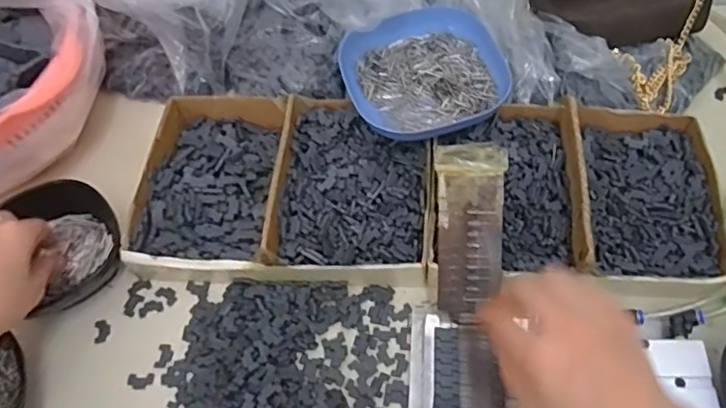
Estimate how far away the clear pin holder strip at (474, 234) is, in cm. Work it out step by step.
Opposite edges: (470, 144), (470, 322)
Physical size ≈ 13.7 cm
Apparent size = 322 - 144 = 178 px
Focal length ≈ 550 px
Distance from the camera = focal length * physical size / apparent size = 550 * 13.7 / 178 = 42.3 cm
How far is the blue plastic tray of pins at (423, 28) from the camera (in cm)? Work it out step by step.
Opposite edges: (350, 100), (499, 47)
Physical size ≈ 14.7 cm
Apparent size = sqrt((499 - 350)^2 + (100 - 47)^2) = 158 px
Distance from the camera = focal length * physical size / apparent size = 550 * 14.7 / 158 = 51.2 cm
